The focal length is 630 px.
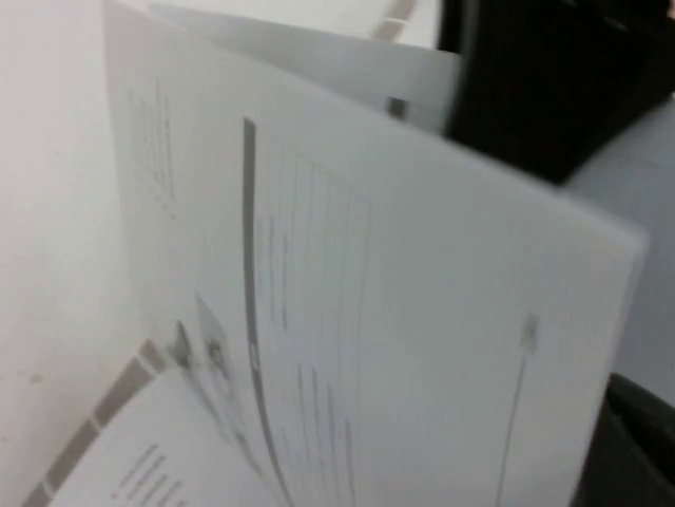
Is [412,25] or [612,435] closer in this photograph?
[612,435]

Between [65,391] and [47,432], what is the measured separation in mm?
29

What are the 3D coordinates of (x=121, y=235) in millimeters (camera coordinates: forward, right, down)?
(376, -124, -16)

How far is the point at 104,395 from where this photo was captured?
0.409 meters

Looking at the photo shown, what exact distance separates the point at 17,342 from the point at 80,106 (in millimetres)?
136

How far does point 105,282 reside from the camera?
1.245ft

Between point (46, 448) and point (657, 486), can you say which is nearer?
point (657, 486)

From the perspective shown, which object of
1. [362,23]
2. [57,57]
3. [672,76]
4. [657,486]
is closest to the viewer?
[657,486]

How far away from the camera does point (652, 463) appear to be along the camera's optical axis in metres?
0.084

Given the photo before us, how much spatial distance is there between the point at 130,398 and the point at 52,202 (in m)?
0.146

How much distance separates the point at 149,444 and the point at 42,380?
0.243ft

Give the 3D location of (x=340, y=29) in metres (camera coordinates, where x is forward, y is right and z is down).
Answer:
(0.431, 0.005, -0.157)

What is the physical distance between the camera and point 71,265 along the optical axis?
0.362 metres

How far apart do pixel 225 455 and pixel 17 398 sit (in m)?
0.132

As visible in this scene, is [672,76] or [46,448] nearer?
[672,76]

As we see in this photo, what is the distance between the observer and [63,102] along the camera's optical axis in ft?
1.079

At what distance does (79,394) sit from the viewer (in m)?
0.397

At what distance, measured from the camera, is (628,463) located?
0.266ft

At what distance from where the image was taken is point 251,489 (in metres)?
0.314

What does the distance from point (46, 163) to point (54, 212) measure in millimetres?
28

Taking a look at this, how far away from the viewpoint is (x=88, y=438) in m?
0.413

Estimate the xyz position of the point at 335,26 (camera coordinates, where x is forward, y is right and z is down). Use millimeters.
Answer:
(429, 2, -158)

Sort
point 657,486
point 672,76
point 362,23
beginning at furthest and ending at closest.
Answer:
1. point 362,23
2. point 672,76
3. point 657,486
